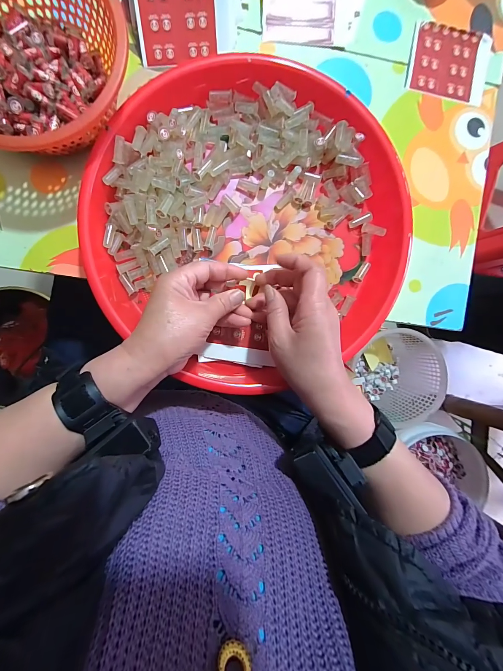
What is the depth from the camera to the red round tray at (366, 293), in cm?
29.9
